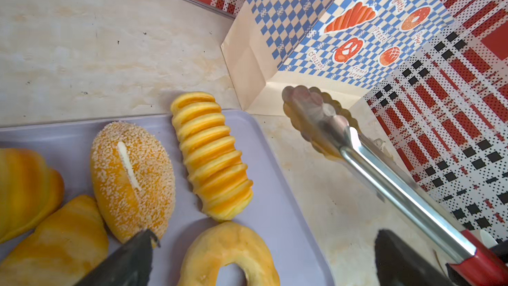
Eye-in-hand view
Width-wise, the yellow loaf seen at (214, 164) comes in at 6 centimeters.
A ruler laid along the yellow loaf seen at (214, 164) would read about 14 centimeters.
A straight line from the tray seen at (62, 141) to the yellow loaf seen at (214, 164) would be 14 centimeters long.
